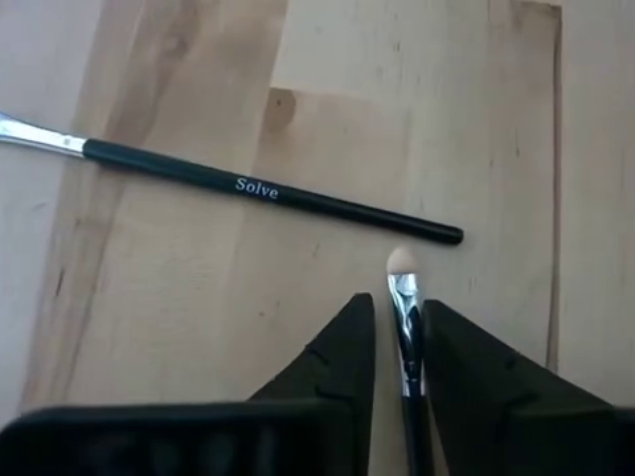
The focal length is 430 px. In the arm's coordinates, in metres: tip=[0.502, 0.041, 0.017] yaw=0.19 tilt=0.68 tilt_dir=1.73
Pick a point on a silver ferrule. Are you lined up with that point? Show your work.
Silver ferrule: pixel (5, 130)
Spot straight below the gripper: (403, 316)
Gap right in the image ≈ -0.110 m
Gap up in the image ≈ 0.050 m
Image right, in the arm's axes = (cos(yaw), sin(yaw)) = (cos(0.19), sin(0.19)) = (0.982, 0.189)
Image up, in the arm's axes = (-sin(yaw), cos(yaw)) = (-0.189, 0.982)
Move = gap right × image right + gap up × image up = -0.110 × (0.982, 0.189) + 0.050 × (-0.189, 0.982) = (-0.117, 0.028) m
New position = tip + move = (0.502, 0.041) + (-0.117, 0.028) = (0.385, 0.069) m
Length of the move = √((-0.117)² + 0.028²) = 0.120 m
Lined up (within 0.02 m)? 0.120 ≥ 0.02, so no
